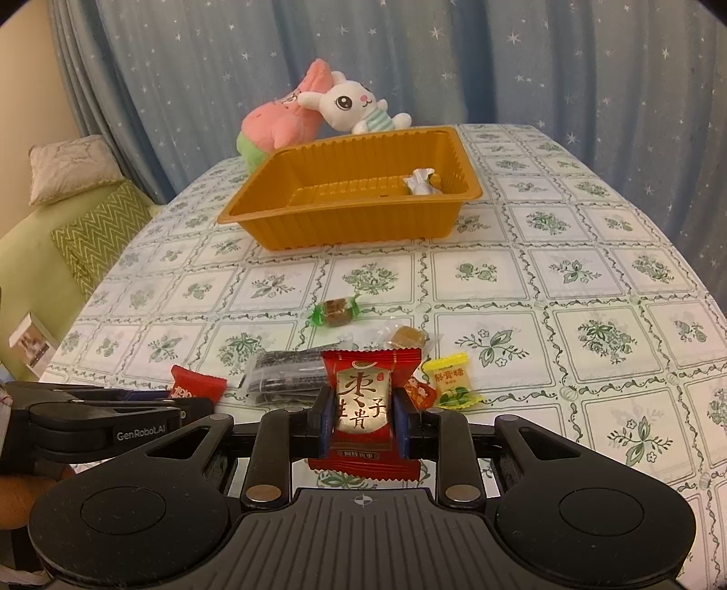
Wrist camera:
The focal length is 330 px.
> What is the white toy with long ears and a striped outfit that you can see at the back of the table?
It is a plush rabbit.
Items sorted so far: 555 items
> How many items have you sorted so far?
555 items
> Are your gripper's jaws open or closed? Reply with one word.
Closed
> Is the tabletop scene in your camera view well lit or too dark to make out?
The scene is well lit and the tabletop is easy to make out.
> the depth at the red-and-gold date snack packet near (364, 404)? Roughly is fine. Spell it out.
One hundred thirty millimetres
